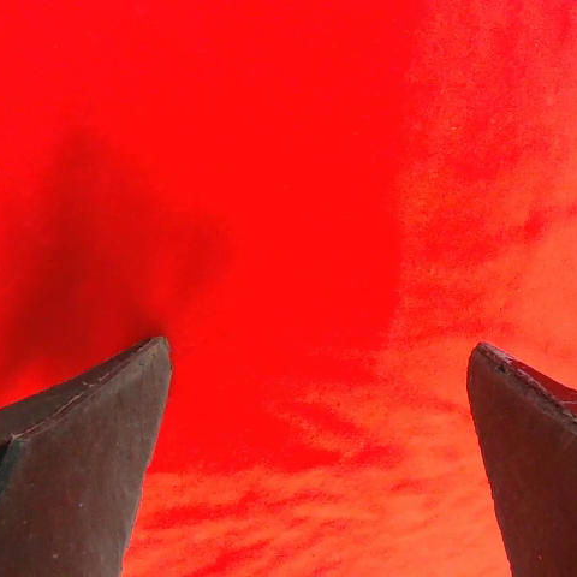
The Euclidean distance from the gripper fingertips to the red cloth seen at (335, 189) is 2 in.
